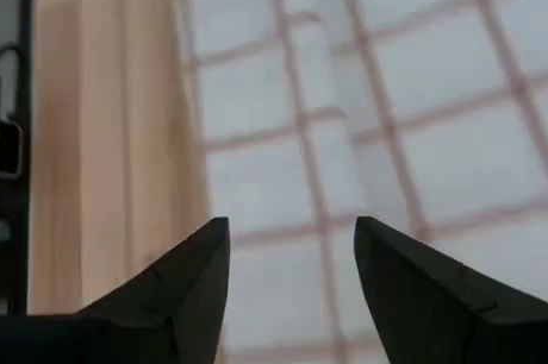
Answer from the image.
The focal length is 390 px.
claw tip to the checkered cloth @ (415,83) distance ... 5.6 inches
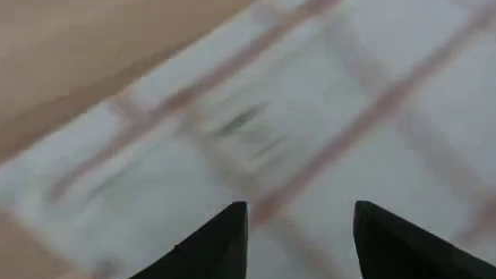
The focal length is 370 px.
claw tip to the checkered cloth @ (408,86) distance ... 3.2 inches
